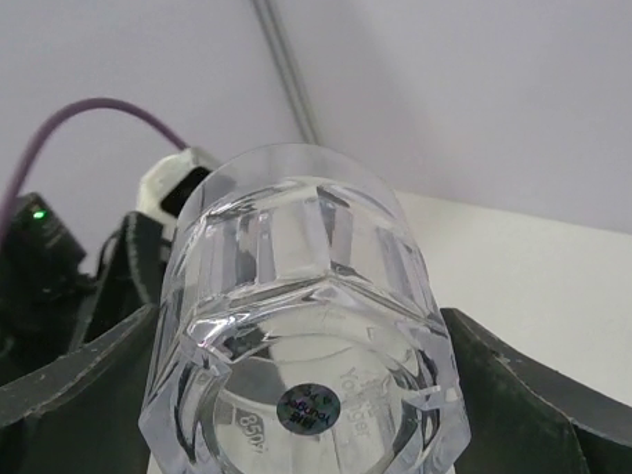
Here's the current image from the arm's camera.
[request] Measured from the camera, is the point at (x=625, y=390) farther than the point at (x=465, y=261)?
a: Yes
b: No
[reply] b
[request] Estimate the distance between the camera and the point at (x=358, y=263).
a: 12 cm
b: 22 cm
c: 6 cm
[reply] a
[request] If you measured from the camera, would the point at (x=476, y=271) or the point at (x=119, y=393) be closer?
a: the point at (x=476, y=271)
b: the point at (x=119, y=393)
[reply] b
[request] Depth to the point at (x=233, y=281), please.
a: 11 cm
b: 3 cm
c: 6 cm
[reply] a
